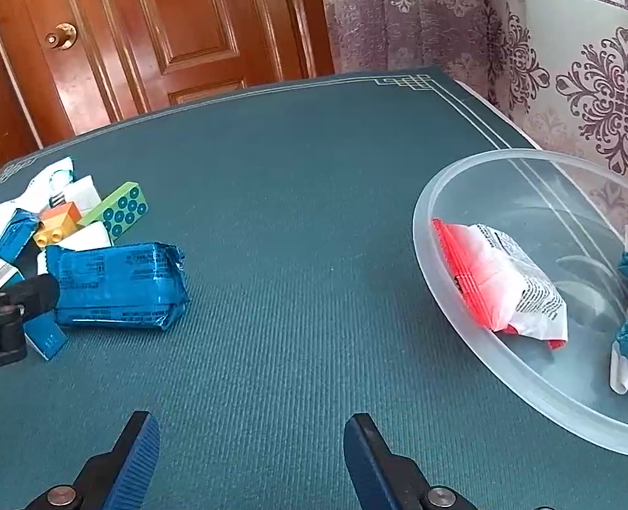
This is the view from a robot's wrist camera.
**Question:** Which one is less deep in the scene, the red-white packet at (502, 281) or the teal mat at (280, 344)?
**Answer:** The red-white packet.

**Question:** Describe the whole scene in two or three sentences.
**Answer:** A dark teal tabletop holds a pile of wrapped packets and colorful blocks on the left and a clear plastic bowl with packets in it on the right. Two dark gripper fingers reach in from the bottom edge. A brown wooden door and patterned curtains are visible in the background.

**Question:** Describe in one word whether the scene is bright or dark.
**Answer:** Bright

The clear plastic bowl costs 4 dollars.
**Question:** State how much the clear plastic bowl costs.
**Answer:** The clear plastic bowl costs 4 dollars.

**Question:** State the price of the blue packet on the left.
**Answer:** I can't tell its price from the photo.

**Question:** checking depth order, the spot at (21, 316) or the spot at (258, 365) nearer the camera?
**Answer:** The spot at (21, 316).

